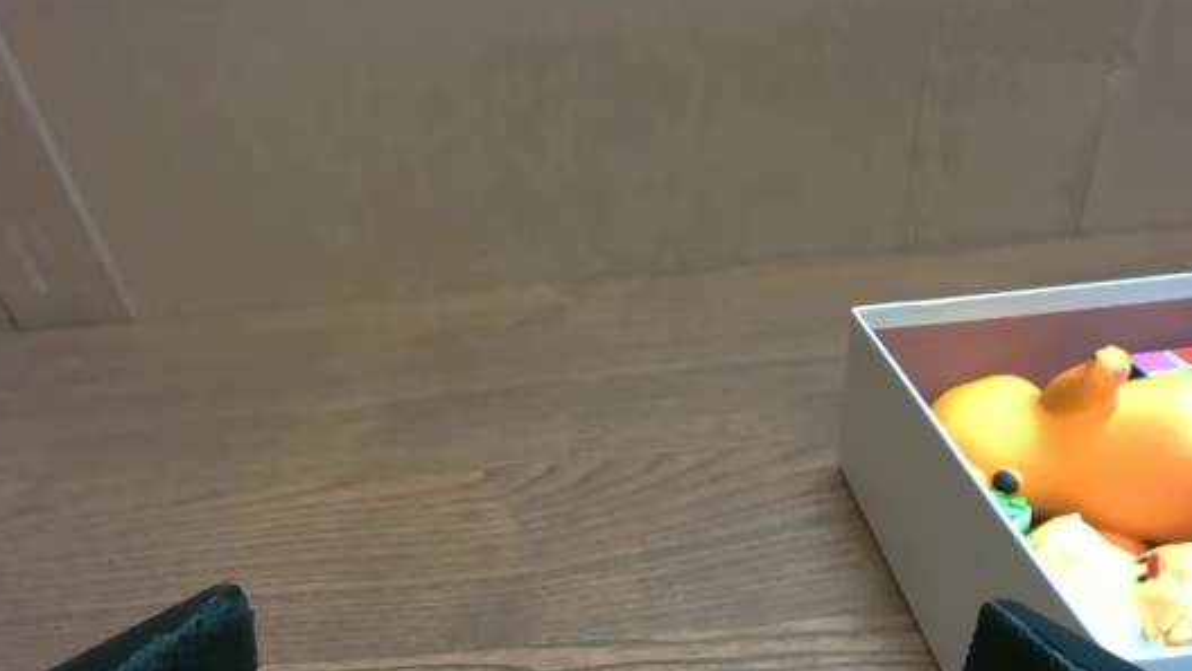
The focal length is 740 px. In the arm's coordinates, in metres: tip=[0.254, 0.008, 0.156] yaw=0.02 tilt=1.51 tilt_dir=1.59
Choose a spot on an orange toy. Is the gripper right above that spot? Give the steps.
Orange toy: at (1143, 452)
Going straight down, the gripper lands: below the image
Error right in the image ≈ 0.185 m
Error up in the image ≈ 0.148 m
Image right, in the arm's axes = (cos(yaw), sin(yaw)) = (cos(0.02), sin(0.02)) = (1.000, 0.020)
Image up, in the arm's axes = (-sin(yaw), cos(yaw)) = (-0.020, 1.000)
Move = error right × image right + error up × image up = 0.185 × (1.000, 0.020) + 0.148 × (-0.020, 1.000) = (0.182, 0.152) m
Goal = tip + move = (0.254, 0.008) + (0.182, 0.152) = (0.436, 0.160) m
Distance to move = √(0.182² + 0.152²) = 0.237 m
Lined up (within 0.02 m)? 0.237 ≥ 0.02, so no
